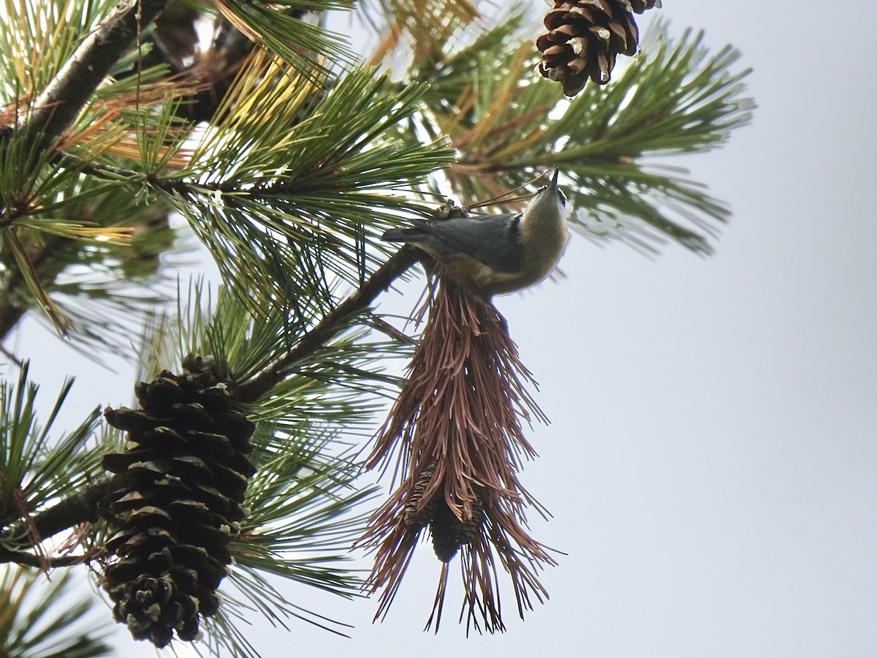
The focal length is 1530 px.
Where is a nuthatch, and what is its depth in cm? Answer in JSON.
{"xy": [495, 245], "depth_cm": 86.4}
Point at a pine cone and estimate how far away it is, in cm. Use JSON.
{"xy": [175, 500], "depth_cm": 80.4}
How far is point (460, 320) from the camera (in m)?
0.840
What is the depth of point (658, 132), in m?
1.117
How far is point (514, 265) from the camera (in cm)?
86.4
